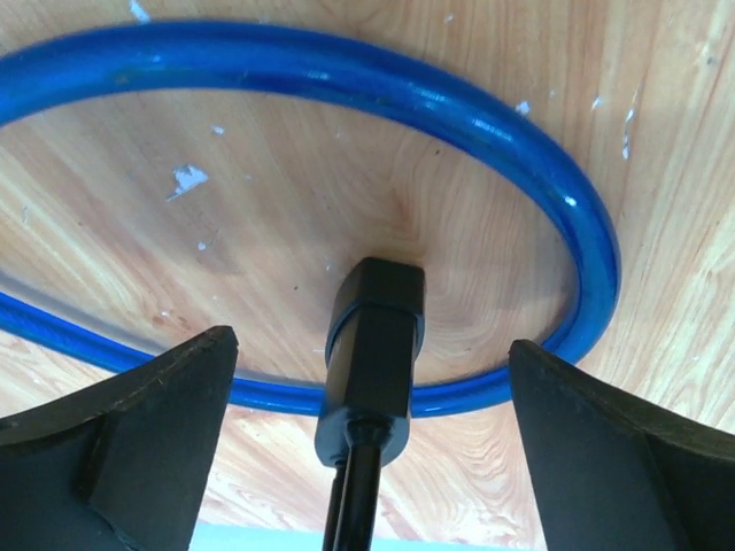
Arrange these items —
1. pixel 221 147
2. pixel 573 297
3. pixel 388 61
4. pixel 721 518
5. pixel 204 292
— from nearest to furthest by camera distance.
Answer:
pixel 721 518 < pixel 388 61 < pixel 221 147 < pixel 573 297 < pixel 204 292

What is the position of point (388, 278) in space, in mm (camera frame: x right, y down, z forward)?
(6, 1, 144)

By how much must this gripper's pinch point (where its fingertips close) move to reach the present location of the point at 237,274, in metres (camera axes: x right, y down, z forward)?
(-0.044, -0.020, 0.015)

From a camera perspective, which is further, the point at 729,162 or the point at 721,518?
the point at 729,162

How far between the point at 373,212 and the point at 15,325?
0.14m

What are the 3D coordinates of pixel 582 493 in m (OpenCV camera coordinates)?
(0.040, 0.040, 0.091)

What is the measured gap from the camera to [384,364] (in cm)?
13.1

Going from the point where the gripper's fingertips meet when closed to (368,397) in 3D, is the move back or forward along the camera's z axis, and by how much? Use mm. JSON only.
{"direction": "back", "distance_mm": 23}

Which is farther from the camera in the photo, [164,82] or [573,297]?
[573,297]

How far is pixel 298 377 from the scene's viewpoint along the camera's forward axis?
222 millimetres

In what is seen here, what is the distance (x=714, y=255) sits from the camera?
130 mm

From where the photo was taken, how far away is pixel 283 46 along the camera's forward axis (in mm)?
92

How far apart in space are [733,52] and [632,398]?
0.219 feet

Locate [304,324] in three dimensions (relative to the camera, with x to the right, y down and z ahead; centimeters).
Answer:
(-2.3, 1.8, 18.5)

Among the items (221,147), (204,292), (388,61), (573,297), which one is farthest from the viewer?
(204,292)

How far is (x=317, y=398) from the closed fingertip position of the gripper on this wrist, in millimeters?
84

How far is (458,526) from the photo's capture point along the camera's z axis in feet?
1.40

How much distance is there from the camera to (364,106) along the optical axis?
9.7 centimetres

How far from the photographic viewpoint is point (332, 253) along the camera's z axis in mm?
149

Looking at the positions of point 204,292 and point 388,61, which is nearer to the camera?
point 388,61

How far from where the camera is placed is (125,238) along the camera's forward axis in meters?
0.16

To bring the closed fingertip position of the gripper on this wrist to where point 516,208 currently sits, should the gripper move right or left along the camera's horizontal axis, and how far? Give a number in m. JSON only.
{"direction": "right", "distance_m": 0.037}

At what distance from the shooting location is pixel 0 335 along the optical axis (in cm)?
22.8

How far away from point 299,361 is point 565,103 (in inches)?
5.78

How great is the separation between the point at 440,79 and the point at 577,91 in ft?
0.09

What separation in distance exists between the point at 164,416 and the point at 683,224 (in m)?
0.13
